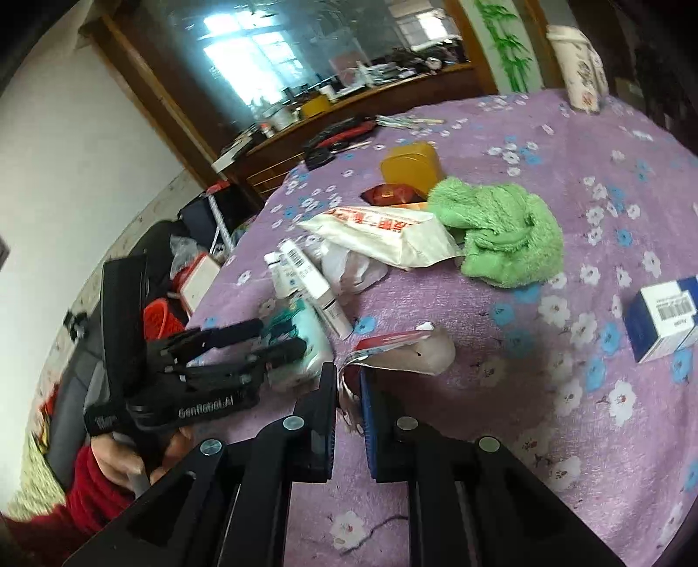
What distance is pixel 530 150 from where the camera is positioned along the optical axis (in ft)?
0.829

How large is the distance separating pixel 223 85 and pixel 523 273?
1498 millimetres

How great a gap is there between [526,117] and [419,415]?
0.521 m

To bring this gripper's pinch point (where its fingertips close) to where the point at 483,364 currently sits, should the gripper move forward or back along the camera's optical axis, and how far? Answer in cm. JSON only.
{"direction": "forward", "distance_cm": 2.0}

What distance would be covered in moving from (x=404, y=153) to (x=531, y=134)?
0.243 meters

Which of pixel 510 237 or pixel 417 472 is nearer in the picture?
pixel 417 472

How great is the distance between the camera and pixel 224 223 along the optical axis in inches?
41.31

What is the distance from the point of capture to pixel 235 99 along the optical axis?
3.201ft

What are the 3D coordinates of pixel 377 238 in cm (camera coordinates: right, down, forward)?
(2.4, -4.4, 18.7)

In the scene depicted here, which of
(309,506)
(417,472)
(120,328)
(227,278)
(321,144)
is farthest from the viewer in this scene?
(321,144)

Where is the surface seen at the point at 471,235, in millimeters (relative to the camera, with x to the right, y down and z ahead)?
(95, -49, 179)

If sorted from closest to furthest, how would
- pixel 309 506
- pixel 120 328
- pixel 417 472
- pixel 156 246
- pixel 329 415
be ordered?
1. pixel 417 472
2. pixel 329 415
3. pixel 120 328
4. pixel 309 506
5. pixel 156 246

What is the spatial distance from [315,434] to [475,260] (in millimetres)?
147

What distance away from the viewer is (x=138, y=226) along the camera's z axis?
119.1 centimetres

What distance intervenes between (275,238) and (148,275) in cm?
111.1

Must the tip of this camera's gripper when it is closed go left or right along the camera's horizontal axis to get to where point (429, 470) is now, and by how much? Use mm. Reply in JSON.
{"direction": "right", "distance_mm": 20}

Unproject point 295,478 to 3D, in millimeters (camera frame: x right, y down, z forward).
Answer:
(-14, 50, 63)

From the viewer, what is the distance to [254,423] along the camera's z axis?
0.674 feet

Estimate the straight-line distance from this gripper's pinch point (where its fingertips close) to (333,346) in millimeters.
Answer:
89

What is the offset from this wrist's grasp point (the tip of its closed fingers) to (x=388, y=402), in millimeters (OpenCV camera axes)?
(15, -1, -40)

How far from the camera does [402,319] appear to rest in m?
0.202

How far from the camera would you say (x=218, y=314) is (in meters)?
0.350

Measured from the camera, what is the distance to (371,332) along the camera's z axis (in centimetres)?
20.9

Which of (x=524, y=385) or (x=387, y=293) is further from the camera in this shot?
(x=387, y=293)

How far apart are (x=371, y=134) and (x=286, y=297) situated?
0.488m

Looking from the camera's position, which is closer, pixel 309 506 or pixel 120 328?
pixel 120 328

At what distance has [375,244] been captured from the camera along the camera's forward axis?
18.4 cm
